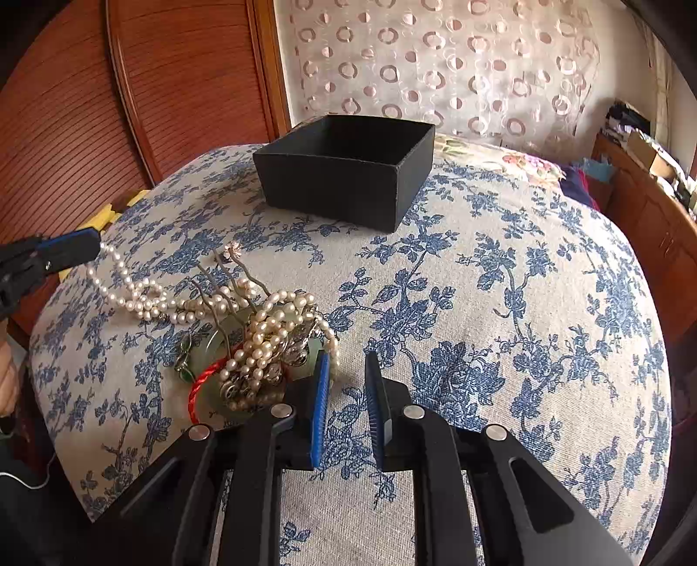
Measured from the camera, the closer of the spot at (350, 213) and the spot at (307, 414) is the spot at (307, 414).
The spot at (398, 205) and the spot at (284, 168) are nine centimetres apart.
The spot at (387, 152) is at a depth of twenty-six centimetres.
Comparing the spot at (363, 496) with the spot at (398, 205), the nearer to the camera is the spot at (363, 496).
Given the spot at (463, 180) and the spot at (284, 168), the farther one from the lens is the spot at (463, 180).
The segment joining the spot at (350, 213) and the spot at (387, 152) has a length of twelve centimetres.
